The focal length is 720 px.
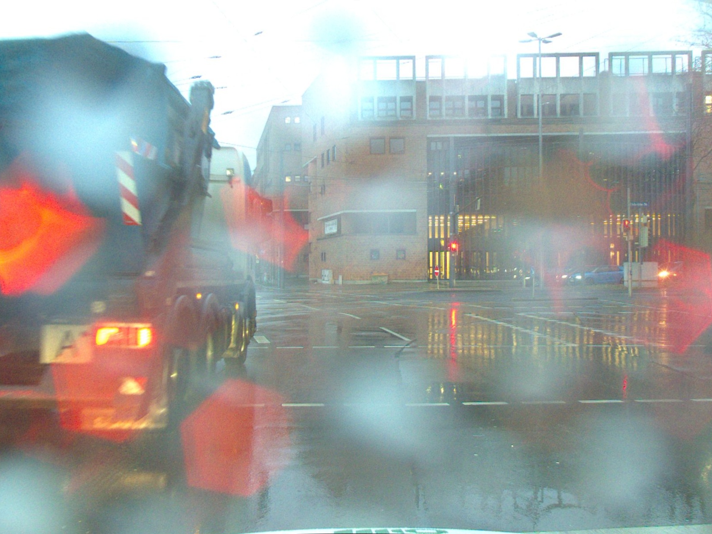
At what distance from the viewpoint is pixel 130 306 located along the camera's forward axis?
5422 millimetres

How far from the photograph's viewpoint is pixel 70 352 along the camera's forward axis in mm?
5223

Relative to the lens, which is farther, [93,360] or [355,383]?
[355,383]

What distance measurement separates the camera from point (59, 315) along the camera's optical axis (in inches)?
207

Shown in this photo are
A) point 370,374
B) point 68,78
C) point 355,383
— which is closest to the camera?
point 68,78

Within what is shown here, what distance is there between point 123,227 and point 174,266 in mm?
537

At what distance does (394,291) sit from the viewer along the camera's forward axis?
6665cm

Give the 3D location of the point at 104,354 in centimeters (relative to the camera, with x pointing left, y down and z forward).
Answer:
(180, 60, 516)

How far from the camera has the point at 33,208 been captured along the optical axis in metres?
6.05

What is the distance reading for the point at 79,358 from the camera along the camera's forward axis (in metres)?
5.27

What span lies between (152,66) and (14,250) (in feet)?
6.47

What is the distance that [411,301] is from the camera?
3151 centimetres

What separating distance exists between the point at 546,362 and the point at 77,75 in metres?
39.3

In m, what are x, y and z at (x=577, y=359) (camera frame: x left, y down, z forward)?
(-12.75, 5.09, 41.49)

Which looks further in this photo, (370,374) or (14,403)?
(370,374)

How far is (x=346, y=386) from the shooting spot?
9199mm

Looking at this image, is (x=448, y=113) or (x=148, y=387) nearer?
(x=148, y=387)

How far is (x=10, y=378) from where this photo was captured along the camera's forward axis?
5124mm

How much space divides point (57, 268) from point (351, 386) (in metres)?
4.21

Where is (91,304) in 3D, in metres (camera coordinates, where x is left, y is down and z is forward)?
(1.96, 0.27, 5.33)

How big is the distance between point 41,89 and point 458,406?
5164 mm

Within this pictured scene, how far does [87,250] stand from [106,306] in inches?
42.4

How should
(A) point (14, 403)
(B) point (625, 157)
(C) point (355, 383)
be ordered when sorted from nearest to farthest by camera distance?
(A) point (14, 403) → (C) point (355, 383) → (B) point (625, 157)
